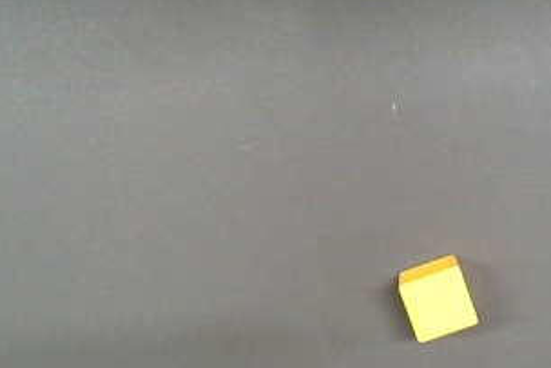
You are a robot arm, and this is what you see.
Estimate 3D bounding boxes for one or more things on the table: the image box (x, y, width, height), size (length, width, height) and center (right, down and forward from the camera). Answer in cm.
1. yellow cube: [399, 256, 79, 87]; [5.2, 5.0, 5.6]; [13.1, 9.0, 55.7] cm

